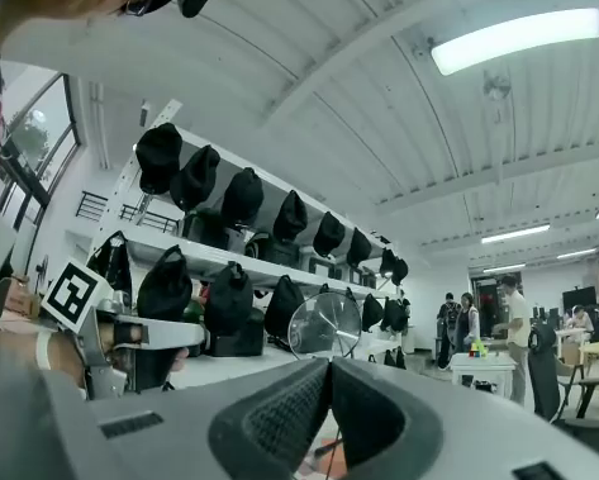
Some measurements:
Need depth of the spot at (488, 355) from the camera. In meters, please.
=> 1.189 meters
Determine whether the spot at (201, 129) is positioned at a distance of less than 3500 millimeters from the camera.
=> yes
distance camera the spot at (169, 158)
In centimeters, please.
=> 55.7 centimeters
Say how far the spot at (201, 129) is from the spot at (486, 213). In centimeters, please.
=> 397.1 centimeters
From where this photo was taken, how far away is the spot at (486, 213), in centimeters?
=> 219.7 centimeters
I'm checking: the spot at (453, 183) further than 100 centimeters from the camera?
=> yes
